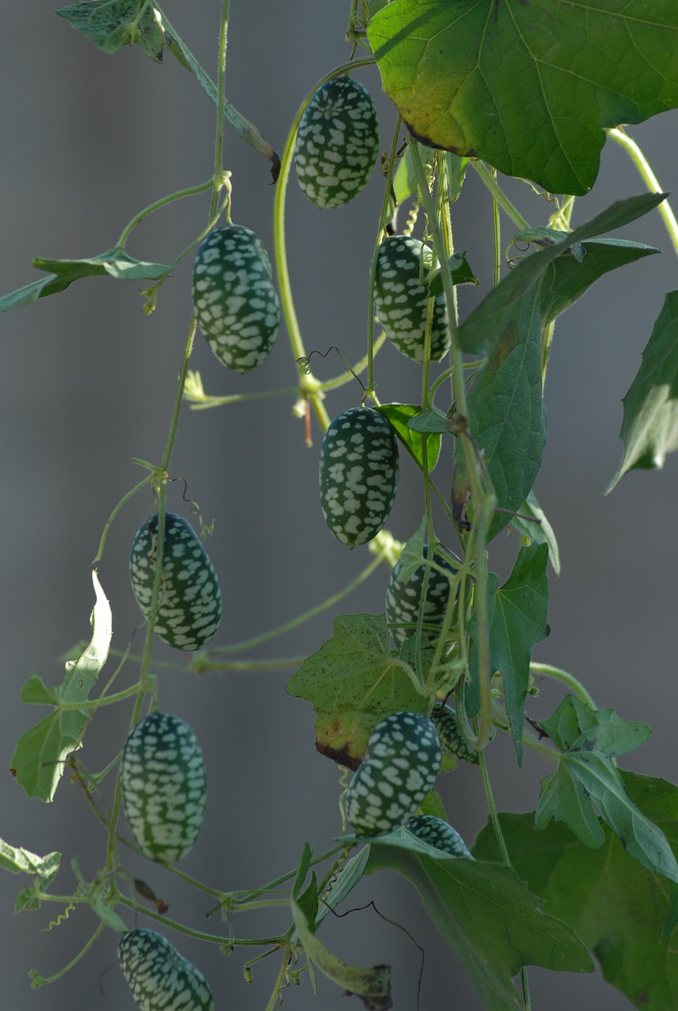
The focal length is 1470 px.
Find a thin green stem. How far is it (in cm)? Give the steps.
Pixel: (158, 208)
Endpoints: (115, 244), (212, 179)
Apparent span = √((212 − 115)² + (244 − 179)²) = 117 px
Actual span ≈ 2.2 cm
Distance = focal length × actual span / apparent span = 1470 × 2.2 / 117 = 27.6 cm
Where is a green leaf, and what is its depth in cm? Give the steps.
Pixel: (522, 352)
Endpoints: (462, 501), (631, 197)
Apparent span = √((631 − 462)² + (501 − 197)²) = 348 px
Actual span ≈ 6.2 cm
Distance = focal length × actual span / apparent span = 1470 × 6.2 / 348 = 26.2 cm
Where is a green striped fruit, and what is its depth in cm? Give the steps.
Pixel: (235, 297)
Endpoints: (226, 224), (245, 371)
Apparent span = √((245 − 226)² + (371 − 224)²) = 148 px
Actual span ≈ 2.6 cm
Distance = focal length × actual span / apparent span = 1470 × 2.6 / 148 = 25.8 cm
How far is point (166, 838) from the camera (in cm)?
25.5
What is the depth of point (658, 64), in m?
0.263
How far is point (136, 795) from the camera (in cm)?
25.7
